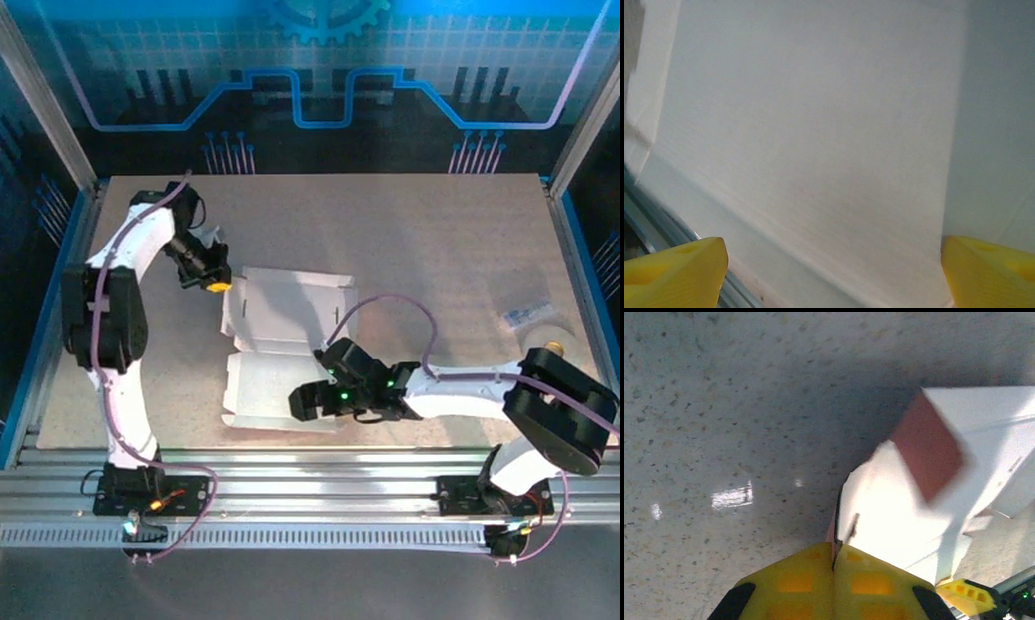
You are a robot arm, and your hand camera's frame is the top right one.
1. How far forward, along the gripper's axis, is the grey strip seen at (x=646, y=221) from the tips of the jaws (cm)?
Approx. 10.4 cm.
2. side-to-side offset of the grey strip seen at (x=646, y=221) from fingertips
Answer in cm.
Around 16.5 cm left.
